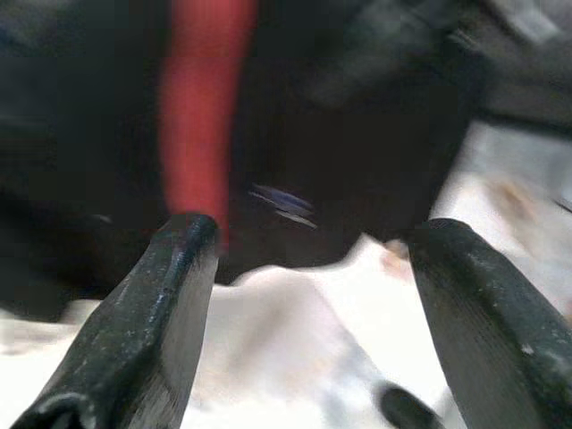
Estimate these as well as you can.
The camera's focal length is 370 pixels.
> Camera distance of the spot at (375, 299)? Give it in mm.
about 789 mm
> Camera distance of the spot at (396, 275)? Give it in mm.
about 827 mm
> Camera distance of the spot at (188, 391)? Give it in mm.
about 76 mm
> Camera distance of the spot at (518, 225)? Give it in mm.
about 920 mm
> Camera distance of the spot at (506, 275)? Give it in mm.
about 68 mm
> Camera distance of the spot at (423, 235)? Give it in mm.
about 92 mm
> How far does the spot at (475, 298) lie from the point of view of this shot? Give it in mm.
about 67 mm
> What is the true 3D distance from the spot at (518, 225) to the spot at (475, 298)? Give it in mm.
about 1018 mm
